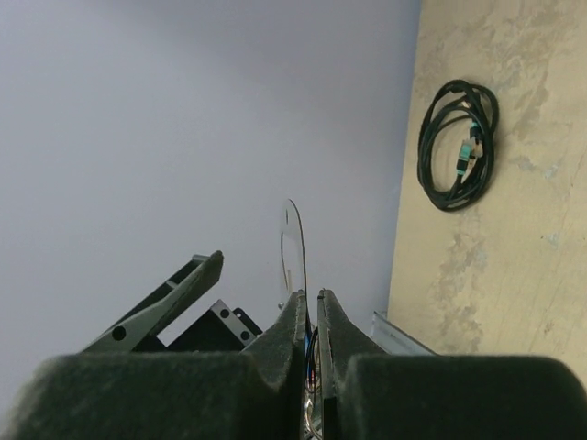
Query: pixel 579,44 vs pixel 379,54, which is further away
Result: pixel 379,54
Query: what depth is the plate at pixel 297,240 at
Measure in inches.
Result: 27.3
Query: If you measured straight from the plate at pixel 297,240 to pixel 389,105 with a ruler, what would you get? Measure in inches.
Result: 11.7
